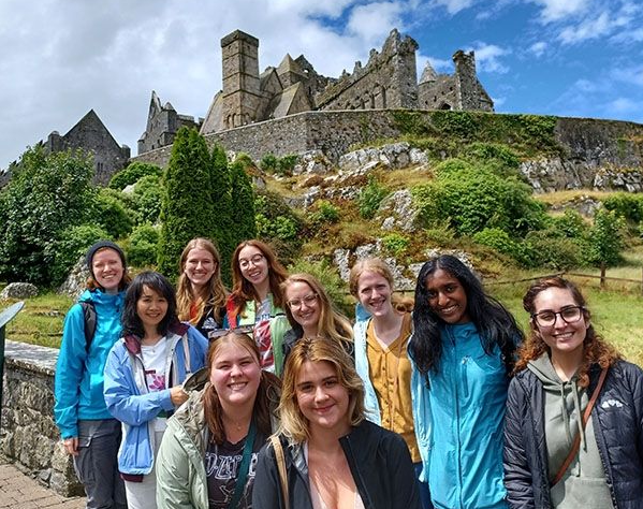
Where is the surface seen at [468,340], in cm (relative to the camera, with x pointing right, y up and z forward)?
(66, -39, 242)

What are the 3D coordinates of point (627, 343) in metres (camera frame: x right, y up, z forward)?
(4.33, -1.25, 7.72)

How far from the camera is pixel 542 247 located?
674 inches

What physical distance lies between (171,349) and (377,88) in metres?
33.1

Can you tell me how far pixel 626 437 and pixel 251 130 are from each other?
26409 mm

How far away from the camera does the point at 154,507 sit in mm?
2649

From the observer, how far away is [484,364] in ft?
7.73

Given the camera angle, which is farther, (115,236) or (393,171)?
(393,171)

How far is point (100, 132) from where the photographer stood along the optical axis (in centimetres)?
3431

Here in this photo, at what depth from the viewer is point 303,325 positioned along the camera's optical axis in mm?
3091

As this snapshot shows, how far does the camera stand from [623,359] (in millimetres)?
2116

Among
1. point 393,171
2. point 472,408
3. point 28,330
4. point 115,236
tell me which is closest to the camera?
point 472,408

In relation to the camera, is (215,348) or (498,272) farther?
(498,272)

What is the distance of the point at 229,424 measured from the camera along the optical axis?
2.20m

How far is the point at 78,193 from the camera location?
750 inches

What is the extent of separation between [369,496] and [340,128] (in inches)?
1000

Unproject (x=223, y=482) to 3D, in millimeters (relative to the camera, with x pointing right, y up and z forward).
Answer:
(-395, -916, 2096)

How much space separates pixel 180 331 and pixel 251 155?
24.5 metres

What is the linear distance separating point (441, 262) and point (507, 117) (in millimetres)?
28219

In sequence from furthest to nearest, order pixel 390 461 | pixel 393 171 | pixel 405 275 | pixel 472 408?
pixel 393 171, pixel 405 275, pixel 472 408, pixel 390 461

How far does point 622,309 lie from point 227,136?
68.9 feet

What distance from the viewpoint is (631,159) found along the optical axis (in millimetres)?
30099

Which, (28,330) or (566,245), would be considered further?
(566,245)
